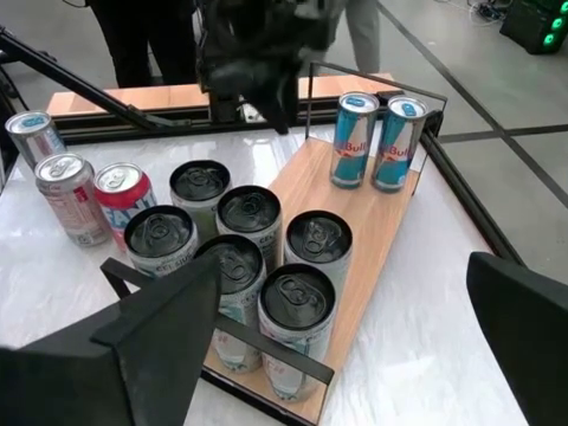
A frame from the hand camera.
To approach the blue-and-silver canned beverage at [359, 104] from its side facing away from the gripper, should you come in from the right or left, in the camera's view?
Right

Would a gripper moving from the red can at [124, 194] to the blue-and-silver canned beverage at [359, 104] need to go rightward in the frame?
Yes

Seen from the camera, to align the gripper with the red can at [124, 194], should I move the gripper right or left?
Left

